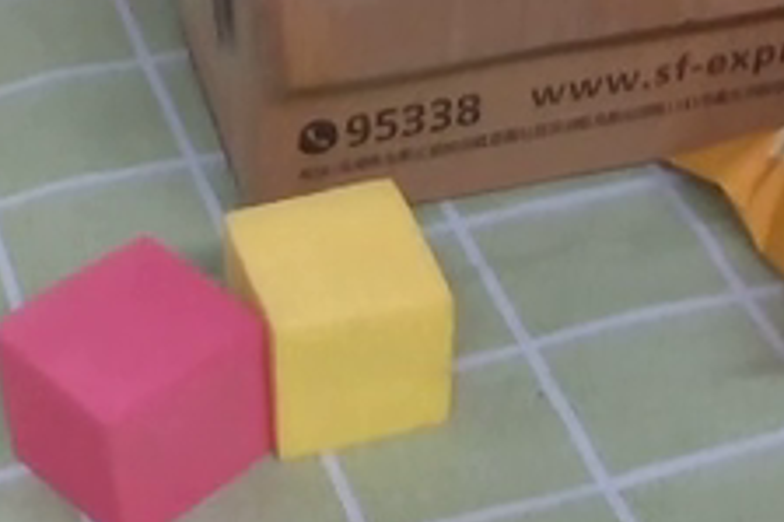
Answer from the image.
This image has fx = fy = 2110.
Q1. Find the true width of the yellow cube near 334,268. Roughly is fine.
A1. Maybe 4cm.

Q2. How far off is the yellow cube near 334,268 from whoever took this picture? Roughly is fine.
A2. Estimated at 41cm.

Q3. How far away does the pink cube near 131,366 sit from the point where this was shot? Roughly is fine.
A3. Roughly 39cm from the viewpoint.

